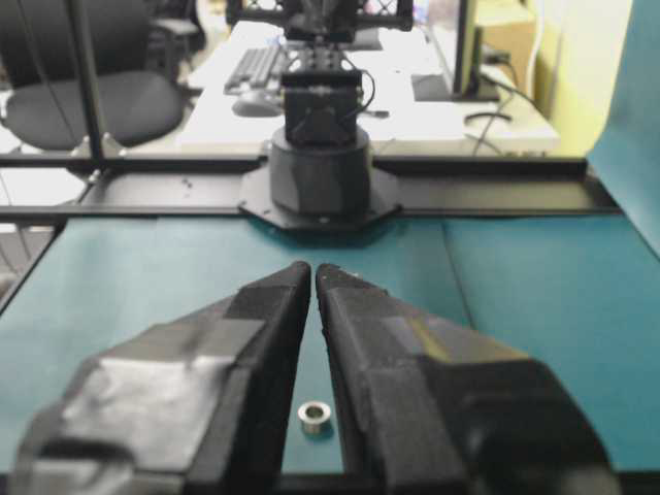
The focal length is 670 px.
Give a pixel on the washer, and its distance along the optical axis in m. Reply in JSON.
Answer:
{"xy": [314, 416], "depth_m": 0.521}

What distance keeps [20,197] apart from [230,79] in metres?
0.486

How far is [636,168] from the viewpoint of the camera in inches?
30.92

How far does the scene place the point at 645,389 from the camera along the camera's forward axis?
550 mm

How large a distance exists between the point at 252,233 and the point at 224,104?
51.3 cm

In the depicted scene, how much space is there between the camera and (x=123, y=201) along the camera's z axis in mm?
839

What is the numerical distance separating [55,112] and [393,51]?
3.145ft

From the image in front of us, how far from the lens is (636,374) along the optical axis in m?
0.566

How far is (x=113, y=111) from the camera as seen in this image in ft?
6.048

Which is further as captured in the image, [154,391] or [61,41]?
[61,41]

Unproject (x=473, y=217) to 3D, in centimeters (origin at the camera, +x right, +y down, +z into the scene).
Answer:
(17.9, -4.8, 80.9)

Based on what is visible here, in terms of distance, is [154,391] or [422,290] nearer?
[154,391]

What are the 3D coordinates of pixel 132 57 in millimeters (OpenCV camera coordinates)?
(-587, -608, 2036)

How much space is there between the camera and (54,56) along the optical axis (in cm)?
192.6

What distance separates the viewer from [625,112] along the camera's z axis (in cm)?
80.2

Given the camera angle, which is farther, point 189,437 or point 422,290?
point 422,290

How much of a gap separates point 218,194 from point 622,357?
51.2 centimetres

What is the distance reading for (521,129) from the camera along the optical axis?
110.2 centimetres
